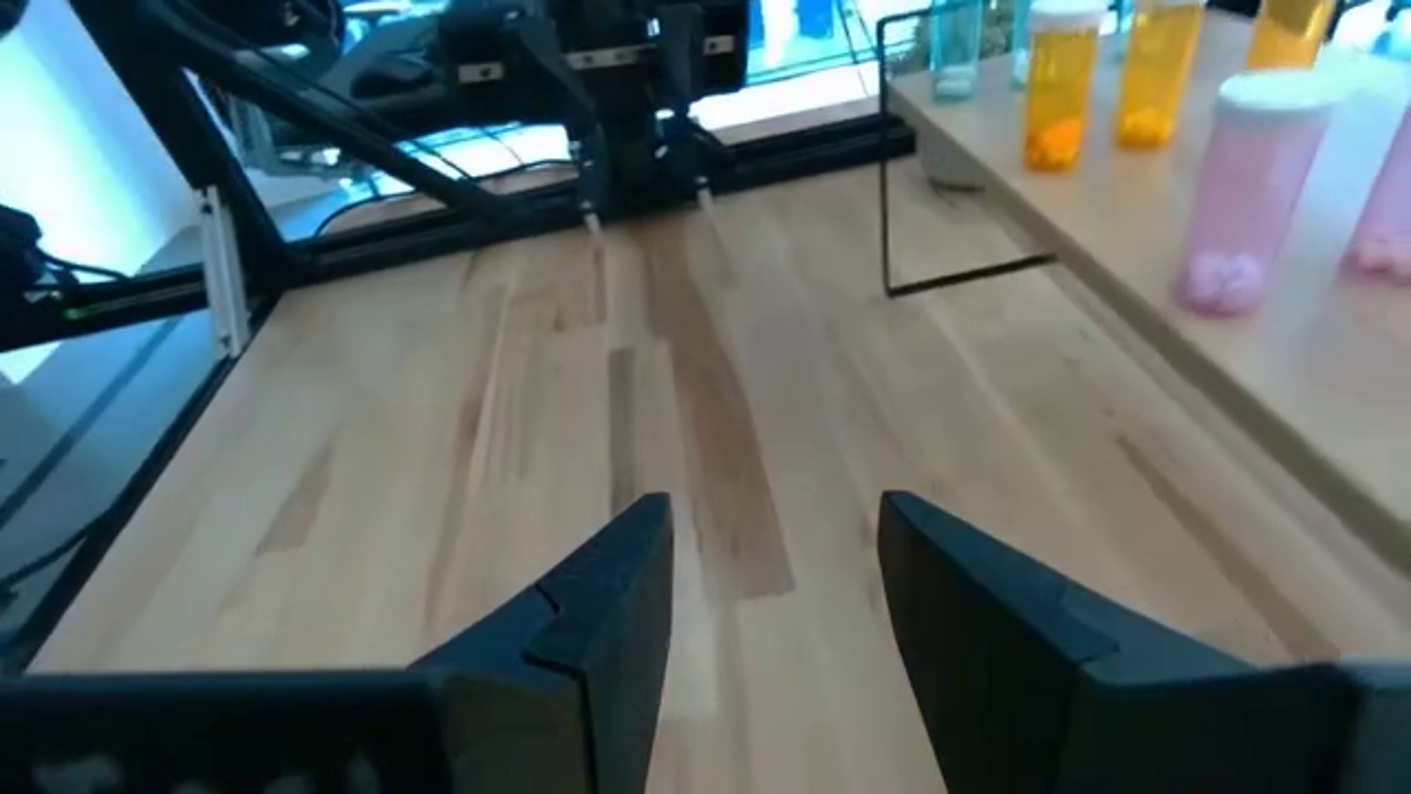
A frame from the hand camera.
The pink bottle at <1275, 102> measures 0.025 m across.
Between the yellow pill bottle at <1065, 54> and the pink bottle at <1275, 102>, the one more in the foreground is the pink bottle.
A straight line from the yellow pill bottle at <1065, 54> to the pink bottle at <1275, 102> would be 0.106 m long.
